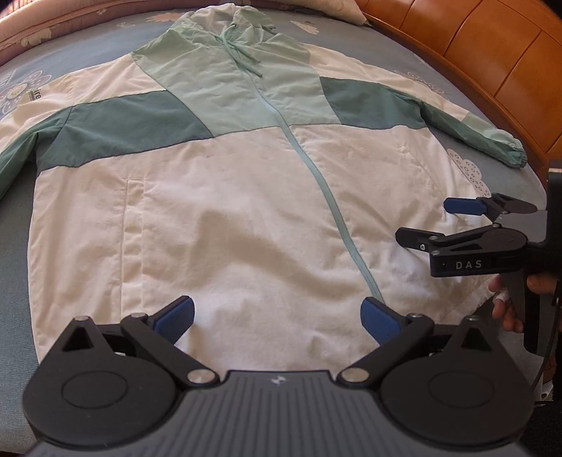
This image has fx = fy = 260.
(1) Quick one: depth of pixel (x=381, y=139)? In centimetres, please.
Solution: 30.1 cm
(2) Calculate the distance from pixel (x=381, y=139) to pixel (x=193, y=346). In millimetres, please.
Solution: 308 mm
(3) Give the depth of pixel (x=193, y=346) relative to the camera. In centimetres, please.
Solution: 14.8 cm
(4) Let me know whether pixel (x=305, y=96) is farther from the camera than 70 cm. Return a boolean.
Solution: false
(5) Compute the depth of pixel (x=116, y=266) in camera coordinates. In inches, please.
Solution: 6.2 in
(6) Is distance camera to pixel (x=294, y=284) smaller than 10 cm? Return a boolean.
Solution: false
